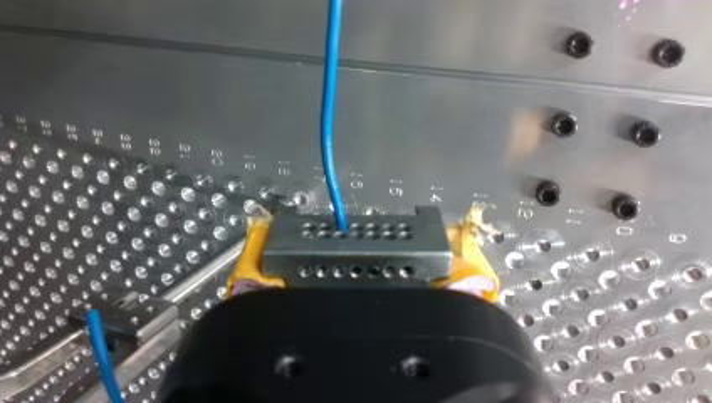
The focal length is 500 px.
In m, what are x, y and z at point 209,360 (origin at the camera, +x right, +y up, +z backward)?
(-0.021, -0.022, -0.074)

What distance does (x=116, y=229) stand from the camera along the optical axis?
31.6 cm

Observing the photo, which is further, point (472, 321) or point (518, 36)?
point (518, 36)

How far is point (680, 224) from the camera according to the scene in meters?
0.205

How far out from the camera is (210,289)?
1.010 ft

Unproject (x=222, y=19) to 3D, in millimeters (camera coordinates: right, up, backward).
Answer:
(-63, 90, -242)

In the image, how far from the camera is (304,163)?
0.836 ft

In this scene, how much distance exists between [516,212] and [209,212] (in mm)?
167

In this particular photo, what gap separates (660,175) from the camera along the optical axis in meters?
0.202

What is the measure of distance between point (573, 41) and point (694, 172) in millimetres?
70

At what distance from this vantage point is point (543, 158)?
0.215 meters

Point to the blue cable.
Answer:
(331, 108)

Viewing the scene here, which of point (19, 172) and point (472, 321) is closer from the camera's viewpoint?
point (472, 321)

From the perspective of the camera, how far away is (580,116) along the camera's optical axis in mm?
204

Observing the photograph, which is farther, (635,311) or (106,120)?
(106,120)

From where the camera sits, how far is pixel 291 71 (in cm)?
24.0

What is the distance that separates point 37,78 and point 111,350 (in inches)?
8.19

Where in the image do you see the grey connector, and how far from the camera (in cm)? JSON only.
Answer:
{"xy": [353, 244], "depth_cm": 11.7}
